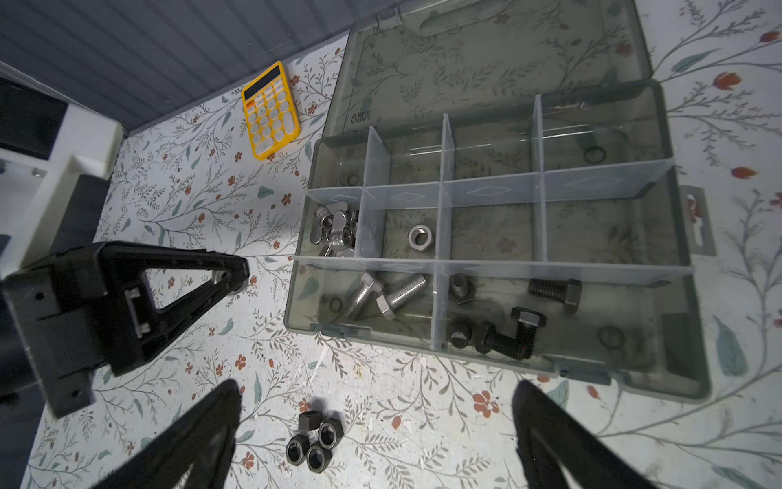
Operator: After a left-right flip of the image, is the yellow calculator to the right or left of the silver nut at pixel 419,236?
a. right b. left
Robot: a
Operator: If the arm must approach the silver nut at pixel 419,236 from the side without crossing over the yellow calculator in the image, should it come from the right or left?
a. left b. right
Robot: b
Operator: If you swept your eyes down from the top edge of the picture, which of the yellow calculator or the silver nut at pixel 419,236 would you come to first?
a. the silver nut b. the yellow calculator
Robot: b
Operator: A shout from the camera bounces off each object. Which of the silver nut at pixel 419,236 or the yellow calculator sends its echo back quicker?
a. the yellow calculator b. the silver nut
Robot: b
Operator: If the true camera distance of the yellow calculator were mistakenly recorded as the distance of the silver nut at pixel 419,236, would the recorded value for the silver nut at pixel 419,236 be too low or too high?
a. too high b. too low
Robot: a
